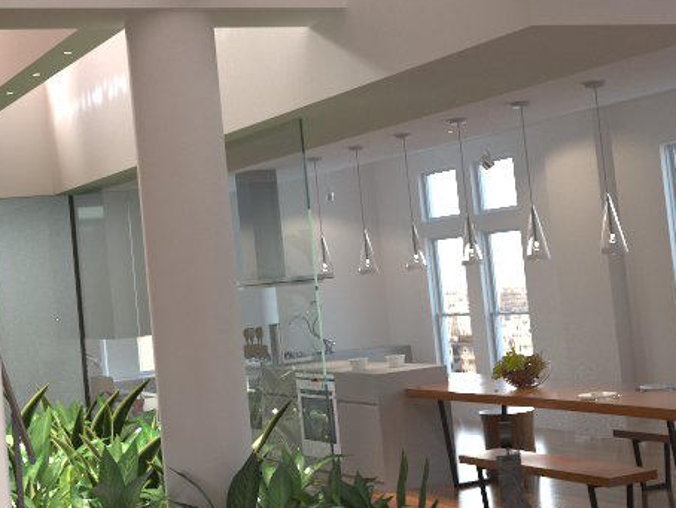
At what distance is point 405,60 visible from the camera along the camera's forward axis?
465 centimetres

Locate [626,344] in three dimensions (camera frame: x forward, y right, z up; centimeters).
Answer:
(1102, 234, -73)

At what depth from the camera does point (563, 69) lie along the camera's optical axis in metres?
5.06

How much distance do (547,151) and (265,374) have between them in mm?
5882

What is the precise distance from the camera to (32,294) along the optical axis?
8775 mm

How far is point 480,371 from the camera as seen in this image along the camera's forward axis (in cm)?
1301

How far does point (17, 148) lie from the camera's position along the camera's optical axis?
8689mm

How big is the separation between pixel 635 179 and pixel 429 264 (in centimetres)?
335

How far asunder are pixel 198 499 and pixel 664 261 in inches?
264

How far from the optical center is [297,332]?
595cm

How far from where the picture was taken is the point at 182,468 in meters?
4.68

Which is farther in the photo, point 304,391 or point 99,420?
point 99,420

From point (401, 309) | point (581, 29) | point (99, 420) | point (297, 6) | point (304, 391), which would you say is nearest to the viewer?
point (581, 29)

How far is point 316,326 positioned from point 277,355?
1.46 feet

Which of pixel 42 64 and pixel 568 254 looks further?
pixel 568 254

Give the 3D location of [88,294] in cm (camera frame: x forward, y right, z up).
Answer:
(871, -166, -27)

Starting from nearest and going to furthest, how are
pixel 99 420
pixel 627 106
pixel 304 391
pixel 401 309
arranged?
pixel 304 391
pixel 99 420
pixel 627 106
pixel 401 309

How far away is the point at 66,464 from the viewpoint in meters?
6.51

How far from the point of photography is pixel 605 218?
7649mm

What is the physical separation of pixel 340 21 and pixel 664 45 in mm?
1203

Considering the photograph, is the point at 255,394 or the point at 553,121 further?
the point at 553,121

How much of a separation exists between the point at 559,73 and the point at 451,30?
3.04ft

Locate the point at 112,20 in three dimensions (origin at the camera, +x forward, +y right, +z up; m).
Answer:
(4.76, -0.83, 0.86)
